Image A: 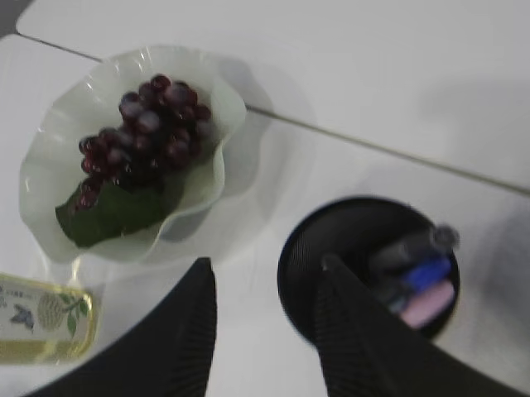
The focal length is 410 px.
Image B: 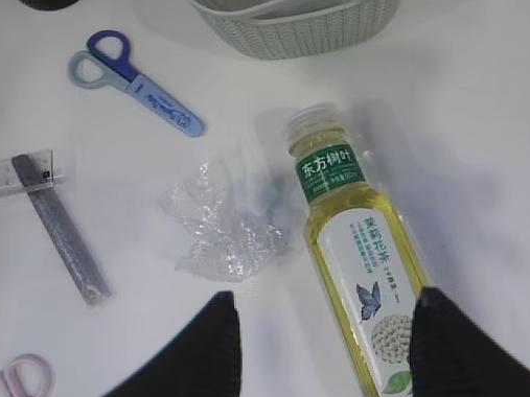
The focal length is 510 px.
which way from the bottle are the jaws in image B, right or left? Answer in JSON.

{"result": "left"}

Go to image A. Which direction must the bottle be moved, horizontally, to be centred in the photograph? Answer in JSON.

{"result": "right"}

